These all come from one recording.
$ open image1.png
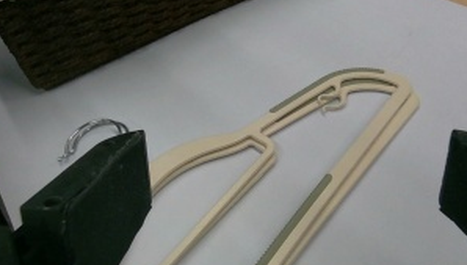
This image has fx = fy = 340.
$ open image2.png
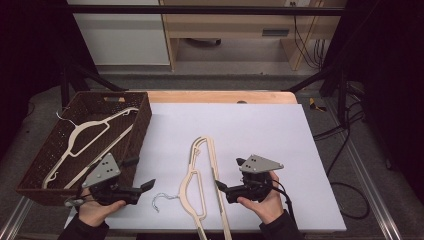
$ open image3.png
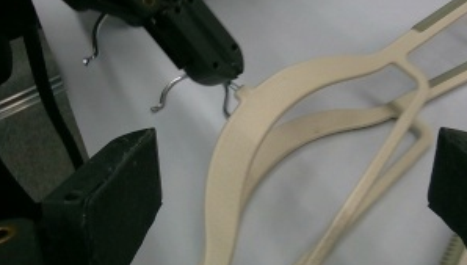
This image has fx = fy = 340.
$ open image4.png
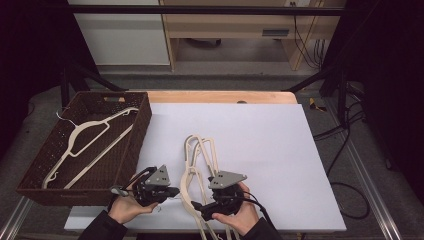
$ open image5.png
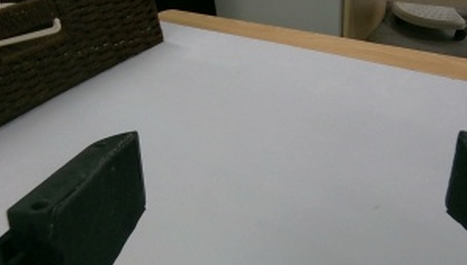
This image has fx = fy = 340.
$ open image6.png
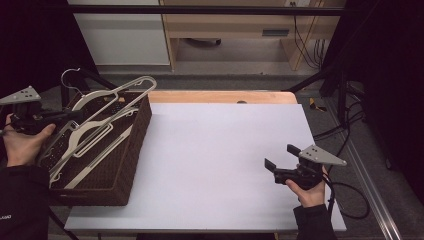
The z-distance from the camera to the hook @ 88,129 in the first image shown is 31.0 centimetres.
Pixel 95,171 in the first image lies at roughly 7.4 centimetres from the camera.
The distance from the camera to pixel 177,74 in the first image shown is 35.0 centimetres.
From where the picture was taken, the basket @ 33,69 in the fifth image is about 43.9 centimetres away.
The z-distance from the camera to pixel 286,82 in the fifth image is 42.2 centimetres.
